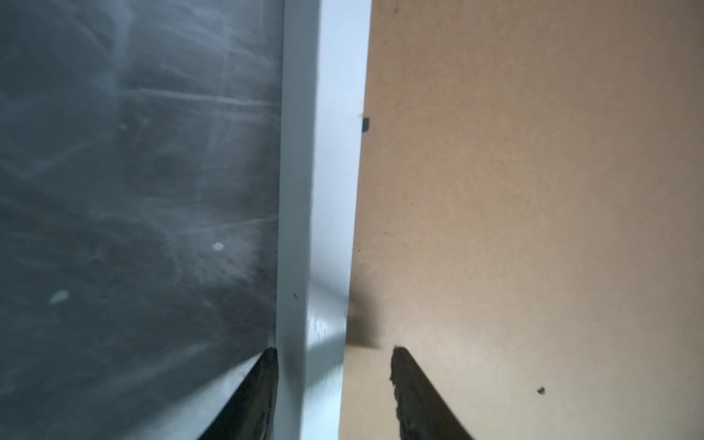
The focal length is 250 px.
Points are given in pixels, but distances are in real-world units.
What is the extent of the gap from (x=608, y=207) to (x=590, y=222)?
0.048 ft

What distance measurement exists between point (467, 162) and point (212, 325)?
116mm

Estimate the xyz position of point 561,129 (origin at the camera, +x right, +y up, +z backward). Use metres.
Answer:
(0.104, 0.041, -0.114)

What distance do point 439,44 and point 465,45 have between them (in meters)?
0.012

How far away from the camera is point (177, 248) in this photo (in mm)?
77

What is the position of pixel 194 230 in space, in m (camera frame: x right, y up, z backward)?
(-0.047, -0.002, -0.080)

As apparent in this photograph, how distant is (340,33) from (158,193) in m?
0.068

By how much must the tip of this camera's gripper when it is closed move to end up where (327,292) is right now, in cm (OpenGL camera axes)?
(-0.3, 2.9, 1.2)

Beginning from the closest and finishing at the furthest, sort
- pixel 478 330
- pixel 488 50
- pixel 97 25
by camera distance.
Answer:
pixel 97 25 → pixel 488 50 → pixel 478 330

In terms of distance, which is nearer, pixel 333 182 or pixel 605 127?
pixel 333 182

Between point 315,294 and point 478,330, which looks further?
point 478,330

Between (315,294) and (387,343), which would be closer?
(315,294)

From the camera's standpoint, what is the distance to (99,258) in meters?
0.067

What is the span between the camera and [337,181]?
7.7 centimetres

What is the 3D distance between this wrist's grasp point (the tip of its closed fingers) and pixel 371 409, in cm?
4.6

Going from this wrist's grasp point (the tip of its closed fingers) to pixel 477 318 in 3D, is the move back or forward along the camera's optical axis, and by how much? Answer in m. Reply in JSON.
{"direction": "forward", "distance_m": 0.025}

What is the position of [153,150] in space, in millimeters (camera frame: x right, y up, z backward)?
(-53, 20, -70)

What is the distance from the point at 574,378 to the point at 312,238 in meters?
0.180

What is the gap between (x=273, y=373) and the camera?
0.081 m

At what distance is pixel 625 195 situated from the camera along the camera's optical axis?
5.27 inches

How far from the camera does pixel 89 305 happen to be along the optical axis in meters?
0.068

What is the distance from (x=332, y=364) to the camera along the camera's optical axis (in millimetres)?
87

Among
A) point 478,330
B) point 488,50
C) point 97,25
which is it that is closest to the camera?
point 97,25

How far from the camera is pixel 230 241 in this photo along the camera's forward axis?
0.284ft

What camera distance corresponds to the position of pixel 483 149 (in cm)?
10.5

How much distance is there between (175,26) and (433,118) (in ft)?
0.288

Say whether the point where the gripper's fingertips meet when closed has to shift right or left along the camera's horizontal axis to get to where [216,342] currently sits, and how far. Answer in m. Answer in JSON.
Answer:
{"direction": "left", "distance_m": 0.044}
